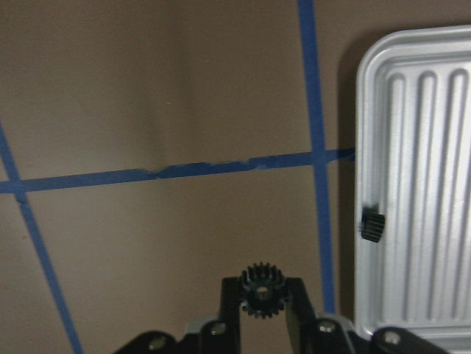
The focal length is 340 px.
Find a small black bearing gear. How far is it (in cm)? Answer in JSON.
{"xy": [263, 282], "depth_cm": 14.8}
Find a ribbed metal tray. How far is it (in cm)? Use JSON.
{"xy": [413, 282], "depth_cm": 28.1}
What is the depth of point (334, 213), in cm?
26.7
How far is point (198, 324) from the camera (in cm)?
11.5
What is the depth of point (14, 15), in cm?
23.3
